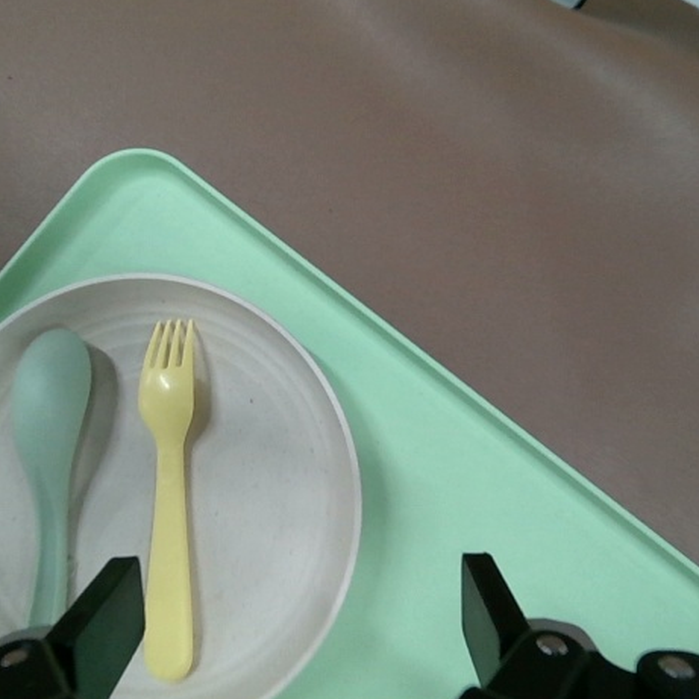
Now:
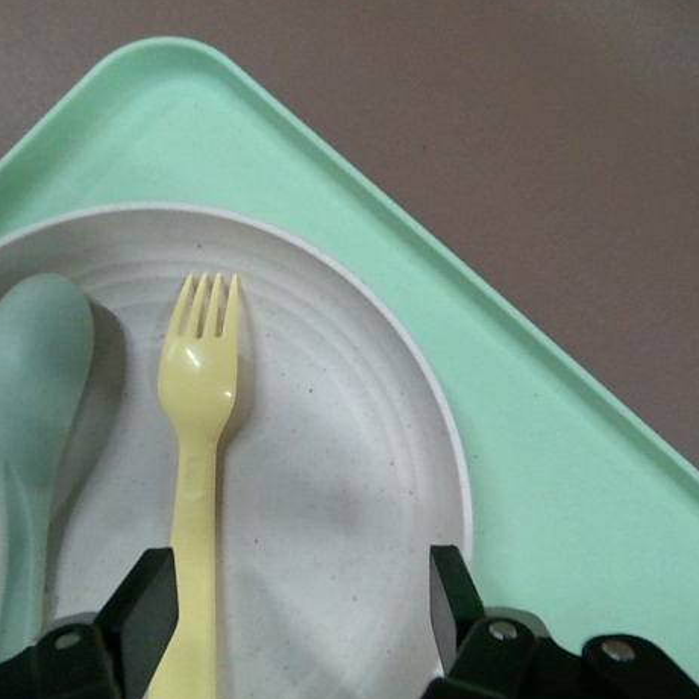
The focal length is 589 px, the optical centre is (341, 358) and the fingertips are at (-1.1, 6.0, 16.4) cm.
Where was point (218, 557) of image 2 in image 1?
[189, 525]
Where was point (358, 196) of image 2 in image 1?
[279, 254]
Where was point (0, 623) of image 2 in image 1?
[38, 583]
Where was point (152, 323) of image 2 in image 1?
[134, 359]
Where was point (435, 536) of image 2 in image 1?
[342, 502]
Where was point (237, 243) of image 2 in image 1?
[189, 297]
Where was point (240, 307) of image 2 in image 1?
[196, 342]
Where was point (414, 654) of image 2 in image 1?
[330, 586]
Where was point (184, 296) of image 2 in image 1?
[154, 338]
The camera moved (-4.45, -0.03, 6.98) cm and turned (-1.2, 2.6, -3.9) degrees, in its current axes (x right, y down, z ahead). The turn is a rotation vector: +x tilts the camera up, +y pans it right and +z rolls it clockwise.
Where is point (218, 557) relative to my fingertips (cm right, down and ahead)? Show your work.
Match in image 1: (189, 525)
Lens distortion: small
With the camera's turn undone = (189, 525) rotated by (1.2, -2.6, 3.9) degrees = (150, 502)
Disparity in x = 150 − 218 = -68 px
Pixels from centre = 150 − 341 = -191 px
Depth = (focal length × move right − pixels from centre × move ahead) / disparity = (589 × (-4.45) − (-191) × 6.98) / (-68) = (-2621.05 − (-1333.18)) / (-68) = -1287.87 / (-68) = 18.9 cm
Right of the camera = (x − centre x) × depth / focal length = (218 − 341) × 18.9 / 589 = -3.9 cm
Down from the camera = (y − centre y) × depth / focal length = (557 − 358) × 18.9 / 589 = 6.4 cm
From the fingertips = (right, down, depth) − fingertips = (-3.9, 6.4, 18.9) − (-1.1, 6.0, 16.4) = (-2.8, 0.4, 2.5) cm
Between the fingers? no
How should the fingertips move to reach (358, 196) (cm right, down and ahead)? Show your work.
Match in image 1: (279, 254)
Lens distortion: small
With the camera's turn undone = (279, 254) rotated by (1.2, -2.6, 3.9) degrees = (259, 236)
Disparity in x = 259 − 358 = -99 px
Pixels from centre = 259 − 341 = -82 px
Depth = (focal length × move right − pixels from centre × move ahead) / disparity = (589 × (-4.45) − (-82) × 6.98) / (-99) = (-2621.05 − (-572.36)) / (-99) = -2048.69 / (-99) = 20.7 cm
Right of the camera = (x − centre x) × depth / focal length = (358 − 341) × 20.7 / 589 = 0.6 cm
Down from the camera = (y − centre y) × depth / focal length = (196 − 358) × 20.7 / 589 = -5.7 cm
From the fingertips = (right, down, depth) − fingertips = (0.6, -5.7, 20.7) − (-1.1, 6.0, 16.4) = (1.7, -11.7, 4.3) cm
Between the fingers? no
